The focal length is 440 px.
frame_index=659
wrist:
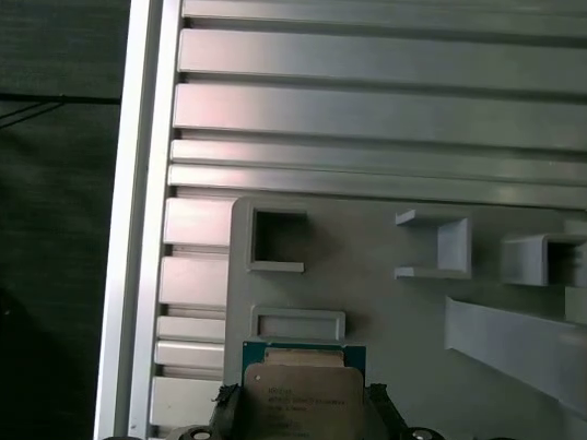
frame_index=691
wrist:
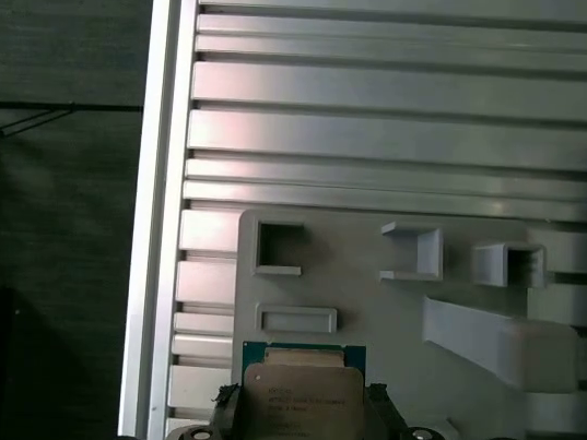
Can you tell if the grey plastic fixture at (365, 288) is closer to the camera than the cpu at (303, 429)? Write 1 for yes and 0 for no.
0
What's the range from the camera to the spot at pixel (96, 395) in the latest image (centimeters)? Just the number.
111.6
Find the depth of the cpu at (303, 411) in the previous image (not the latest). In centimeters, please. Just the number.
15.0
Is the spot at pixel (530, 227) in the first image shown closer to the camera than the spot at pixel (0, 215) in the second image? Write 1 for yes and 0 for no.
1
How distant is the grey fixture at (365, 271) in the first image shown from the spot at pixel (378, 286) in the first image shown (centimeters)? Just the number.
1.3
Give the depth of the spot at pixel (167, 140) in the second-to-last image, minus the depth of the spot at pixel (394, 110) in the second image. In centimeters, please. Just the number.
-5.1
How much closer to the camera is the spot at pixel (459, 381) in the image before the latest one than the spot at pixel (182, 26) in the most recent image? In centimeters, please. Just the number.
7.2
